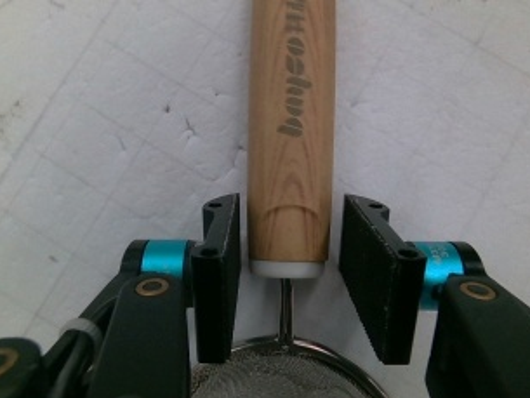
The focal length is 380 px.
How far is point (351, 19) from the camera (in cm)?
11.8
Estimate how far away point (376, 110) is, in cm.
11.6
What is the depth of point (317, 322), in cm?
11.1
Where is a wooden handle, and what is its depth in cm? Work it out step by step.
Location: (292, 39)
Opposite edges: (248, 129), (332, 132)
Size in the image = √((332 − 248)² + (132 − 129)²) = 84 px
True size ≈ 1.9 cm
Distance from the camera = focal length × true size ÷ size in the image = 380 × 1.9 ÷ 84 = 8.6 cm
